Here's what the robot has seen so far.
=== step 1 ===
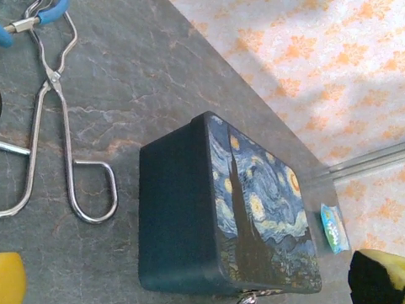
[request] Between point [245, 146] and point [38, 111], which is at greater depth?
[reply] Point [245, 146].
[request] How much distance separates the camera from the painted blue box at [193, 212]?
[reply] About 22.9 cm.
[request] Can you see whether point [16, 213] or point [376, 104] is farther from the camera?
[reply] Point [376, 104].
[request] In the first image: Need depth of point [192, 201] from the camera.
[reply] About 23.3 cm.
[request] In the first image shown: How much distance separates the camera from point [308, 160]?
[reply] About 72.6 cm.
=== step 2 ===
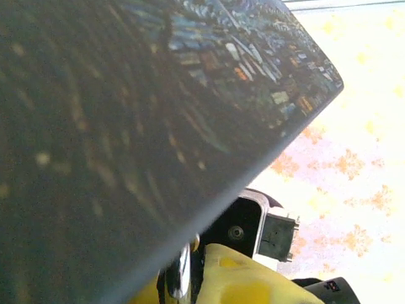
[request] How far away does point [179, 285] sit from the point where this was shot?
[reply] About 7.3 cm.
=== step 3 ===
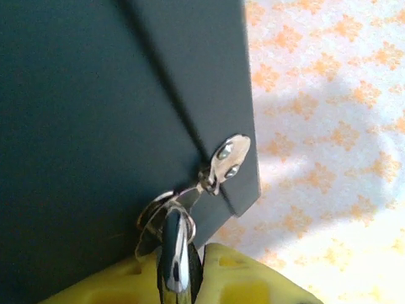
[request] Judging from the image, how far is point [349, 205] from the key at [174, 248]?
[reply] About 63.2 cm.
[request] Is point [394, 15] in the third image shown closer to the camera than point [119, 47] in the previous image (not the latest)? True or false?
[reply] False.
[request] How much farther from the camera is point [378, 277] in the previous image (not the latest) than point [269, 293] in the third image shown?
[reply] 55.7 cm.
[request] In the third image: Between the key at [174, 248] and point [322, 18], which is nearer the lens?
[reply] The key at [174, 248].
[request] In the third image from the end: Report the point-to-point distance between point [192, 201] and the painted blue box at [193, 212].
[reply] About 0.8 cm.
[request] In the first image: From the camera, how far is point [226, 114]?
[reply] About 47.1 cm.
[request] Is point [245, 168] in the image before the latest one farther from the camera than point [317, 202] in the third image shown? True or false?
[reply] False.
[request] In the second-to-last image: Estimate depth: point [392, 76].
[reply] About 68.0 cm.
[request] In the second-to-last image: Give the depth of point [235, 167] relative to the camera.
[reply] About 6.9 cm.
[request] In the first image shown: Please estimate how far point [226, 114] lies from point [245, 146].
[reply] About 18.4 cm.
